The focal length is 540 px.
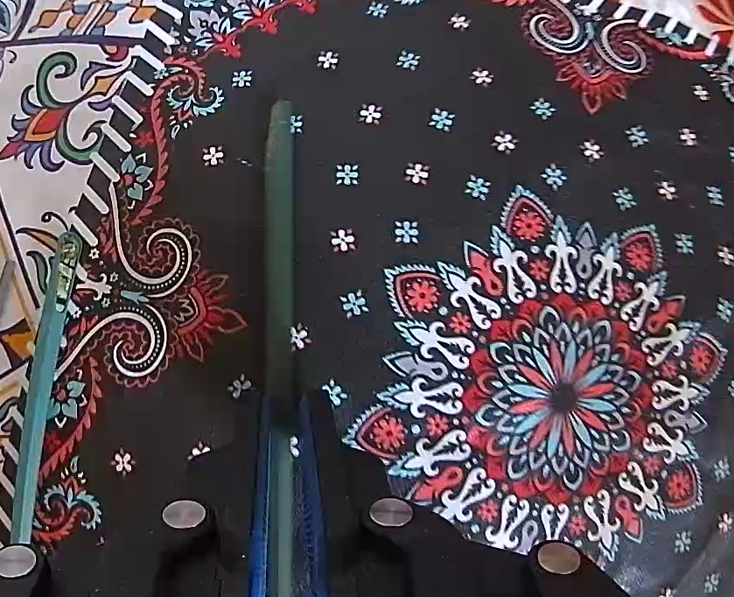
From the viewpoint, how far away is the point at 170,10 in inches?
6.05

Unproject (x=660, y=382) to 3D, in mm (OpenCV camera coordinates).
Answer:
(82, 23, 133)

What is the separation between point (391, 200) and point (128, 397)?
0.289ft

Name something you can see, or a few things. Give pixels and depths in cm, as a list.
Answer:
- dark green chopstick (283,238): 14.0 cm

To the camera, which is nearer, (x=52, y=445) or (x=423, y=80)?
(x=52, y=445)

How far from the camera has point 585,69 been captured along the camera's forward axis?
0.498 ft

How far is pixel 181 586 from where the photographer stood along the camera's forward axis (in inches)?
2.48

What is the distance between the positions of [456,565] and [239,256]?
99mm

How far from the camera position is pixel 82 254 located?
140 mm

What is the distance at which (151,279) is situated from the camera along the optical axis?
138 millimetres

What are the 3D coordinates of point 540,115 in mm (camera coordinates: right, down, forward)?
(53, -53, 149)

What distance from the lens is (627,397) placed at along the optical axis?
13.3 cm

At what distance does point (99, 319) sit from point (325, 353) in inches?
2.49

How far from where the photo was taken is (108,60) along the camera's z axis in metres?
0.152

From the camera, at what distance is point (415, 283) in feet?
0.453

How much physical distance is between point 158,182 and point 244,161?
0.026 meters
